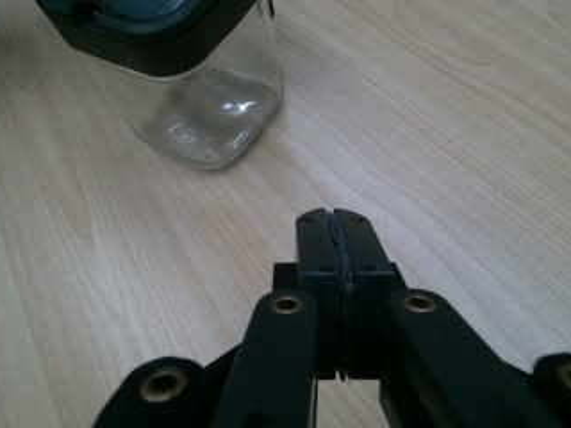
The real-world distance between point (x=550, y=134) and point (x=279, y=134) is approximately fourteen centimetres.
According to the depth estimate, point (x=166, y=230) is nineteen centimetres from the camera.
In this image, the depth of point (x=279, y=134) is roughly twenty-one centimetres.
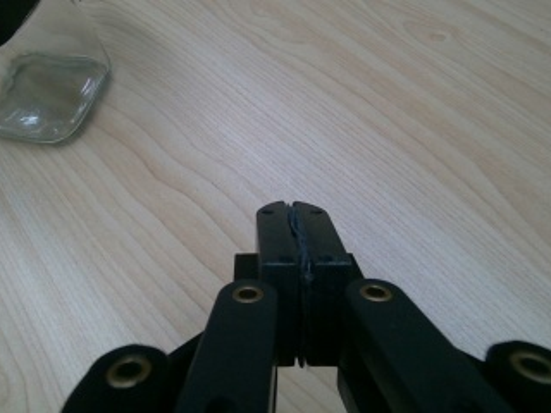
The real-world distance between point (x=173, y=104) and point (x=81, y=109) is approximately five centimetres.
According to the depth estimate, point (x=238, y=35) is twenty-four centimetres from the camera.
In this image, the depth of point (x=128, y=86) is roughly twenty-three centimetres.
